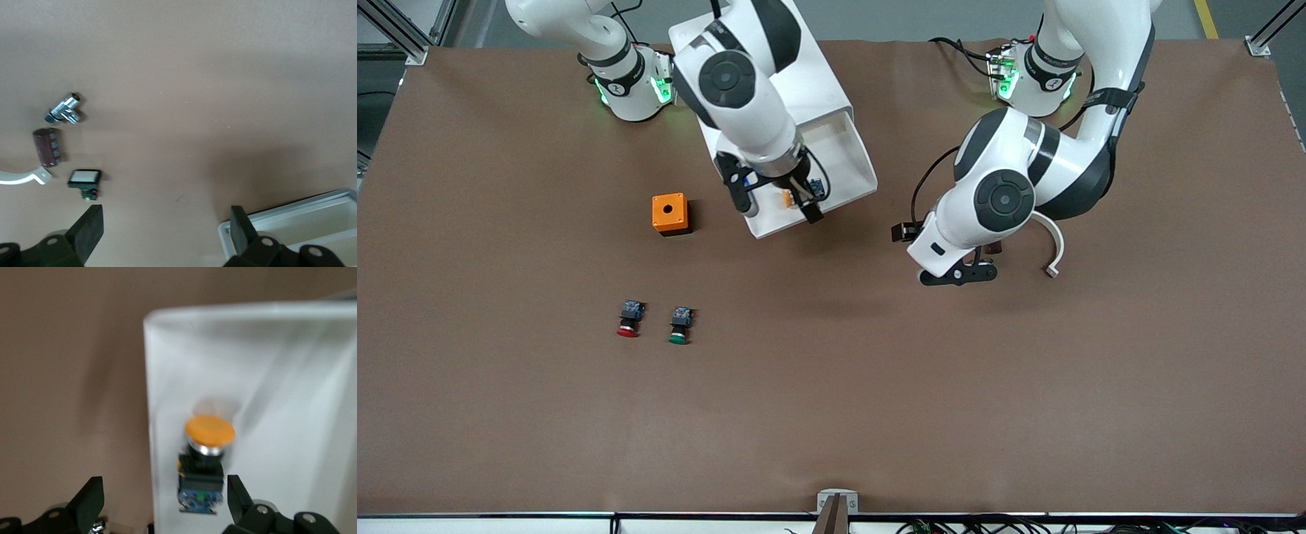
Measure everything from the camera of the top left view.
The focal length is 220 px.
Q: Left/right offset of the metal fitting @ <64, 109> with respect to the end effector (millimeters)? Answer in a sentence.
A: Taken left-right from the claw, the metal fitting @ <64, 109> is located 163 mm to the left.
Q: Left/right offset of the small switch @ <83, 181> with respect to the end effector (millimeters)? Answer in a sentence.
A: Taken left-right from the claw, the small switch @ <83, 181> is located 156 mm to the left.
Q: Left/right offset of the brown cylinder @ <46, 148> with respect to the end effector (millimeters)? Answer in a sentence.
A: Taken left-right from the claw, the brown cylinder @ <46, 148> is located 204 mm to the left.
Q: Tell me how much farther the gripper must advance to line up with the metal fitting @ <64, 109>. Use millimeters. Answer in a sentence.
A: The forward distance from the fingertips along the approach axis to the metal fitting @ <64, 109> is 165 mm.
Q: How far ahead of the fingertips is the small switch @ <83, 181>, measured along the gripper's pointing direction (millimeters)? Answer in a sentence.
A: The fingertips would come level with the small switch @ <83, 181> after a forward move of 202 mm.
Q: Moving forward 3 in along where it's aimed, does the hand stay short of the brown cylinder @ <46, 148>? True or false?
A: True
